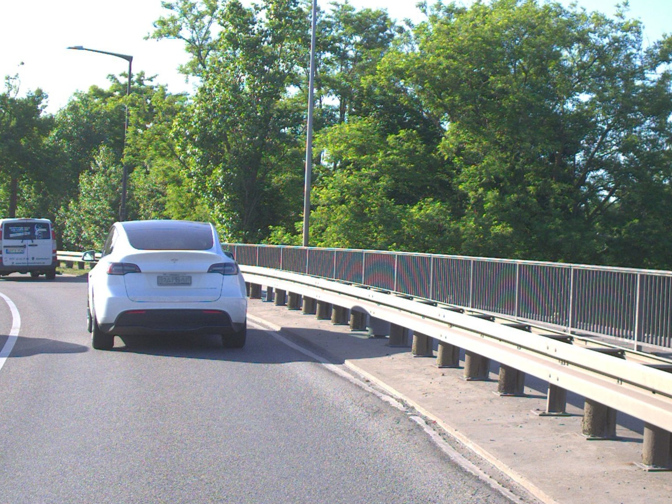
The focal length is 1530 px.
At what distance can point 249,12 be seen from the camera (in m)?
45.4

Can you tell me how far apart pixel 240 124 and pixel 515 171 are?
10100 mm

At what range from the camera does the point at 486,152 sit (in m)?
38.7

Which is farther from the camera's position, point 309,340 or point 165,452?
point 309,340

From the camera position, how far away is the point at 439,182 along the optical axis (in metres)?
45.1

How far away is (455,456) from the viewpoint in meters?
10.3

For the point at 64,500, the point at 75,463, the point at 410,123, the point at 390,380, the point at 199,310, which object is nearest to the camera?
the point at 64,500

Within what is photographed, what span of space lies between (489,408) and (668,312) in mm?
5466

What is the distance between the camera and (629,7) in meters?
40.5

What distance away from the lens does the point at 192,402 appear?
13433 mm

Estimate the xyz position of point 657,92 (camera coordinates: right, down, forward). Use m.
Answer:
(8.58, -4.24, 41.08)

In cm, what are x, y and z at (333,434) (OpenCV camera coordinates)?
(-2, 138, 1167)

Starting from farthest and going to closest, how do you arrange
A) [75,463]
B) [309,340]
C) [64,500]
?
[309,340], [75,463], [64,500]

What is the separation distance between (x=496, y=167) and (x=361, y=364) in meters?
23.2

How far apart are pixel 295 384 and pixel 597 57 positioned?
2813cm

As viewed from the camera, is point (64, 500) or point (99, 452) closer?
point (64, 500)

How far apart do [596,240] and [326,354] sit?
20.3 meters

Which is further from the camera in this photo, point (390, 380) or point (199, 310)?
point (199, 310)

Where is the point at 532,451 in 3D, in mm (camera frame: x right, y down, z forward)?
(1310, 1322, 10228)

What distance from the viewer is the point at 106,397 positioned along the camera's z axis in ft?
45.1

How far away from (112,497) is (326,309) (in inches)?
638

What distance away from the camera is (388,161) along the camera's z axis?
1578 inches

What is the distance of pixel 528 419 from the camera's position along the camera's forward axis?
11755mm
